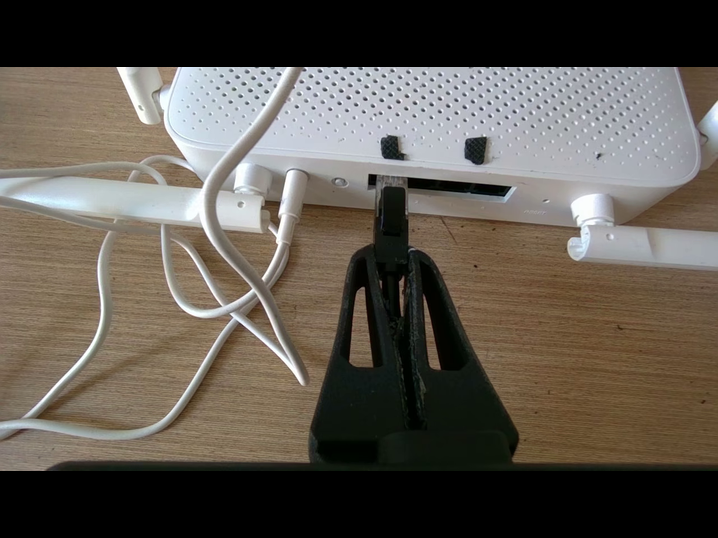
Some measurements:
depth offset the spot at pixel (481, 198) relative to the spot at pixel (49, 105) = -4 cm
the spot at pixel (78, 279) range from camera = 15 cm
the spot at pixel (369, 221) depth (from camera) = 15 cm
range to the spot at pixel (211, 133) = 13 cm
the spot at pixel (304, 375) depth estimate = 13 cm
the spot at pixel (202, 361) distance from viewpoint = 14 cm
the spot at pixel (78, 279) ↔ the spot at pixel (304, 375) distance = 10 cm
